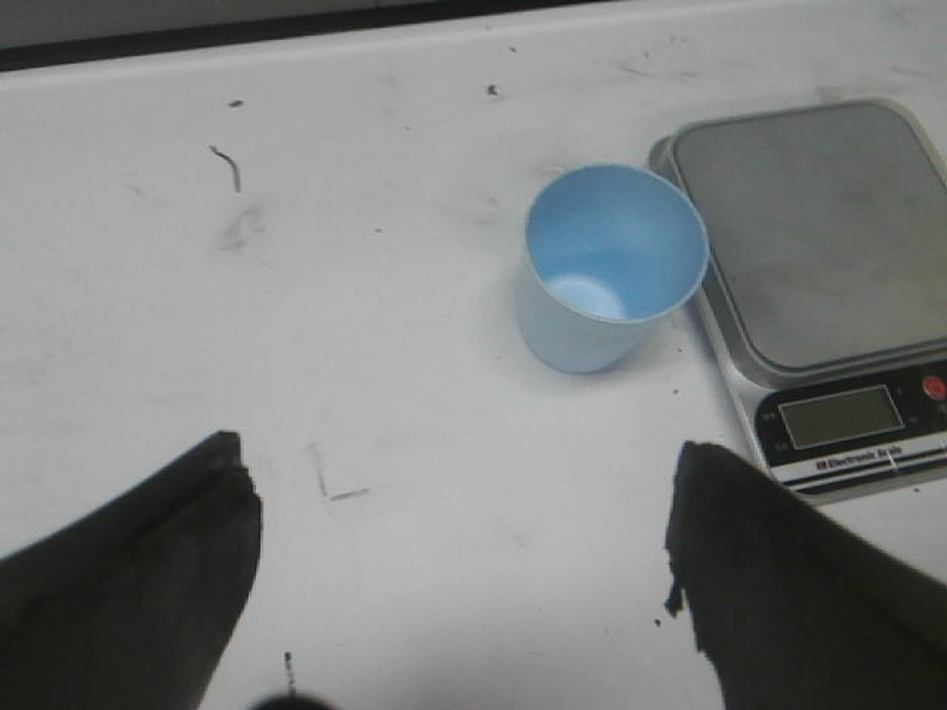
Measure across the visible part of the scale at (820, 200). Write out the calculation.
Physical size ~ 19.6 cm
Opposite edges: (785, 111), (866, 493)
Size in pixels = sqrt((866 - 785)**2 + (493 - 111)**2) = 390 px
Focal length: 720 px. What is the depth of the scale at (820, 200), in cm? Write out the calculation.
Distance = focal length * physical size / size in pixels = 720 * 19.6 / 390 = 36.2 cm
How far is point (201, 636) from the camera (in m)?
0.095
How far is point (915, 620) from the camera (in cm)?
6.7
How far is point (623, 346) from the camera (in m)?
0.313
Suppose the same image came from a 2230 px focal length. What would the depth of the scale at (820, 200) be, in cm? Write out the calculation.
Distance = focal length * physical size / size in pixels = 2230 * 19.6 / 390 = 112.1 cm
